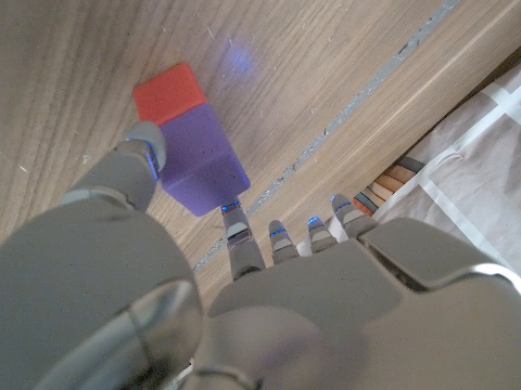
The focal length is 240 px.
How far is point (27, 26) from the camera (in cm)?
11.8
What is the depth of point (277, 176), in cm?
32.4
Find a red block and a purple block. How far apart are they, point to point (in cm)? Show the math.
Red block: pixel (169, 95), depth: about 14.8 cm
Purple block: pixel (205, 180), depth: about 13.7 cm
Gap in the image plane: about 5.4 cm
Depth gap = 14.8 - 13.7 = 1.1 cm
Straight-line distance = sqrt(gap in the image plane^2 + depth gap^2) = sqrt(5.4^2 + 1.1^2) = 5.5 cm
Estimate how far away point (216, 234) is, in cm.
36.6
